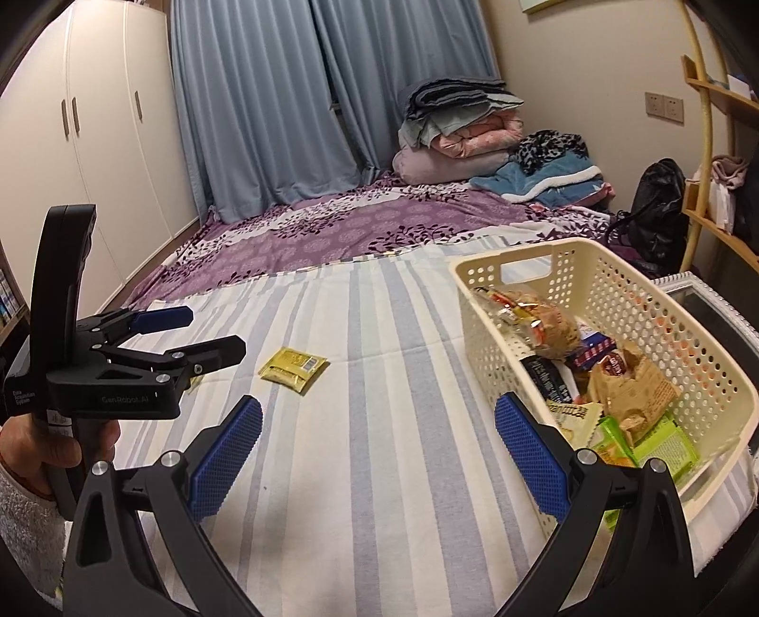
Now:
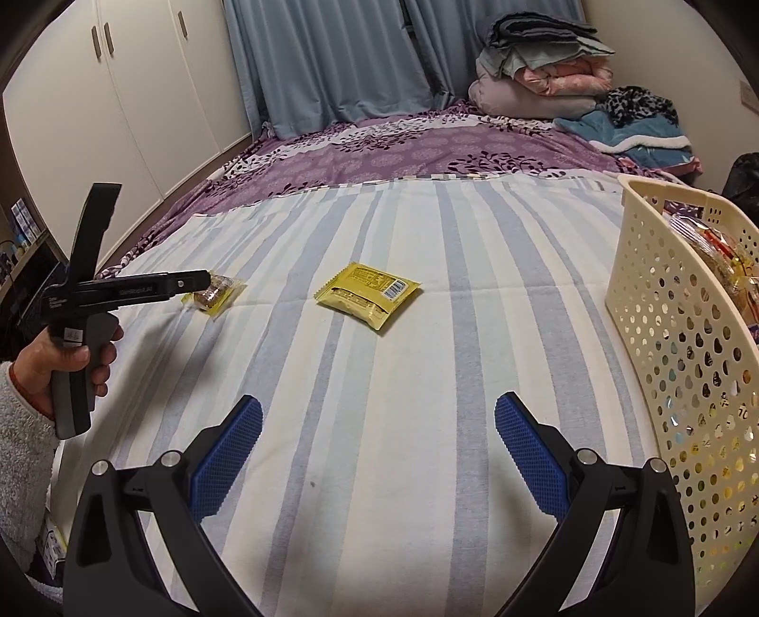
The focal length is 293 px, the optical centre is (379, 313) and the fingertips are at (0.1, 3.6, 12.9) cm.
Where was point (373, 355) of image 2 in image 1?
[298, 408]
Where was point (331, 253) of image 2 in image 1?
[269, 339]
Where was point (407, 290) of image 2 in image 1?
[318, 364]
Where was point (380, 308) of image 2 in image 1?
[301, 377]
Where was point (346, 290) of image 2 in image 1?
[279, 367]
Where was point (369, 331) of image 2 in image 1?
[294, 393]
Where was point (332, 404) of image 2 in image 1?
[274, 440]
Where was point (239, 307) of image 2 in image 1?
[206, 383]
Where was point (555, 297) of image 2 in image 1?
[423, 354]
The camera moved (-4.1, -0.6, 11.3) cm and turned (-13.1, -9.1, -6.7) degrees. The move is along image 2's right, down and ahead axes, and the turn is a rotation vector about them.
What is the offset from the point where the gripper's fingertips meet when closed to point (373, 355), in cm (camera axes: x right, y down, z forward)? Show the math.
Same point in image 1: (298, 408)
Lens distortion: too large to triangulate
Estimated depth ≈ 20.6 cm
Right of the camera = (x − centre x) × depth ÷ focal length = (373 − 379) × 20.6 ÷ 293 = -0.4 cm
Down from the camera = (y − centre y) × depth ÷ focal length = (355 − 313) × 20.6 ÷ 293 = 3.0 cm
Offset = (right, down, depth) − fingertips = (-0.4, 3.0, 20.6) − (0.1, 3.6, 12.9) = (-0.5, -0.6, 7.7) cm
Between the fingers? no
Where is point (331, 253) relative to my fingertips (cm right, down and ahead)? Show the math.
Same point in image 1: (269, 339)
Lens distortion: too large to triangulate
Estimated depth ≈ 31.7 cm
Right of the camera = (x − centre x) × depth ÷ focal length = (331 − 379) × 31.7 ÷ 293 = -5.2 cm
Down from the camera = (y − centre y) × depth ÷ focal length = (253 − 313) × 31.7 ÷ 293 = -6.5 cm
Offset = (right, down, depth) − fingertips = (-5.2, -6.5, 31.7) − (0.1, 3.6, 12.9) = (-5.3, -10.1, 18.8) cm
Between the fingers? no
